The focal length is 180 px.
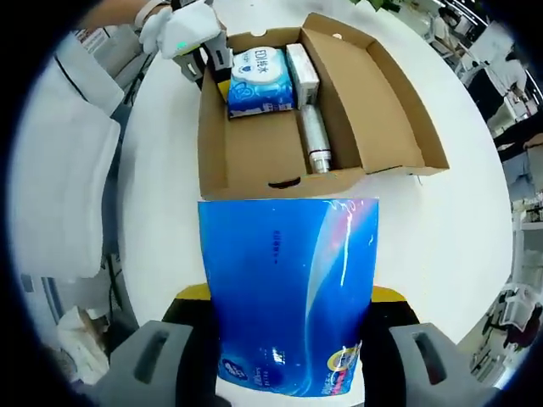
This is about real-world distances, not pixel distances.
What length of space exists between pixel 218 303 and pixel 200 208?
0.151ft

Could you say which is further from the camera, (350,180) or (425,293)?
(425,293)

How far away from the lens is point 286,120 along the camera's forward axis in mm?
259

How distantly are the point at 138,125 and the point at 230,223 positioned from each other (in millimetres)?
387

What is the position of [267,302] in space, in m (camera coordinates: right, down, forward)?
(-0.007, 0.041, 0.070)

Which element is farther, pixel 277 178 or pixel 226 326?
pixel 277 178

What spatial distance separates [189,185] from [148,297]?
0.681ft

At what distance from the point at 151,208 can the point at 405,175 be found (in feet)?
1.391

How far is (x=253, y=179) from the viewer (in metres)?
0.245

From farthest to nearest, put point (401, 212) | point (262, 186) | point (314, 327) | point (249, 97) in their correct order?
point (401, 212), point (249, 97), point (262, 186), point (314, 327)

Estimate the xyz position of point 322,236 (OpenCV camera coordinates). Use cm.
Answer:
(1.6, 1.2, 7.0)

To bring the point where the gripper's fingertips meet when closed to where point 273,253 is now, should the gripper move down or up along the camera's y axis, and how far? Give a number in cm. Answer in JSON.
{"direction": "up", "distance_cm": 3.6}

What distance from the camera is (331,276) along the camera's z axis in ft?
0.226

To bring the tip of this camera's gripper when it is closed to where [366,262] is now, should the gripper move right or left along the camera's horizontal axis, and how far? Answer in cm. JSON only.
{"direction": "right", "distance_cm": 2.5}

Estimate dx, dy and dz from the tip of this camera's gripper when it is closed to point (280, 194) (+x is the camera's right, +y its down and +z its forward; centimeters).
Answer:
(-1.4, -6.8, 5.8)

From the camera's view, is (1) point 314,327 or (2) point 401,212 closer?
(1) point 314,327

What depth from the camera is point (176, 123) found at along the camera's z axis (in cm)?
25.8

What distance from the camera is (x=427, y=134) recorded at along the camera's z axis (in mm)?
188

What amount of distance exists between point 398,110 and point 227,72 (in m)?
0.270

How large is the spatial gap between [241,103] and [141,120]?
25.4 cm

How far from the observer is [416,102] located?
189 millimetres

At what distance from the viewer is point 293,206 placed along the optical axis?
0.235 feet

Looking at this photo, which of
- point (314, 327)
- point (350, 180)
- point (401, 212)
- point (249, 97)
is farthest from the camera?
point (401, 212)

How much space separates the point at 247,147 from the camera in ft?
0.826

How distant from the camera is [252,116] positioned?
25.9 centimetres

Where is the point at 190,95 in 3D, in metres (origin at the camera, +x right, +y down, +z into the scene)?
(-0.183, -0.221, 0.268)

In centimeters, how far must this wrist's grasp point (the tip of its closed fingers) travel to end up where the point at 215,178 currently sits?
14.2
